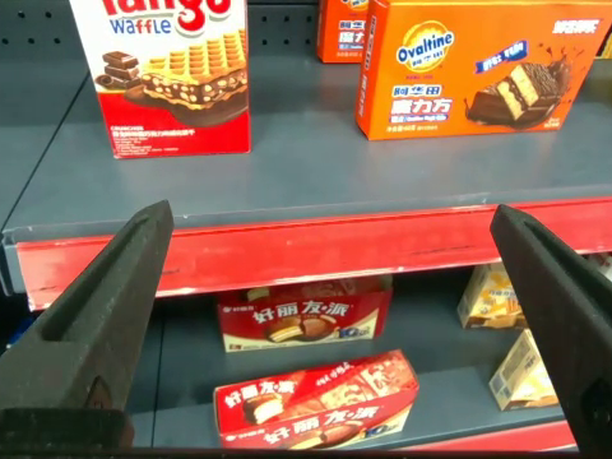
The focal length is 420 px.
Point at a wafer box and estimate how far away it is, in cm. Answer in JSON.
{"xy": [163, 45], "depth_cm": 25.1}
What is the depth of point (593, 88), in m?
0.426
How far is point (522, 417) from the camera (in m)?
0.572
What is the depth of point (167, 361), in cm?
62.7
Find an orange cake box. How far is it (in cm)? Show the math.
Pixel: (476, 64)
Edges: (362, 70), (588, 70)
Size in the image = 588 - 362 = 226 px
Real size ≈ 17.3 cm
Distance = focal length · real size / size in the image = 420 · 17.3 / 226 = 32.2 cm
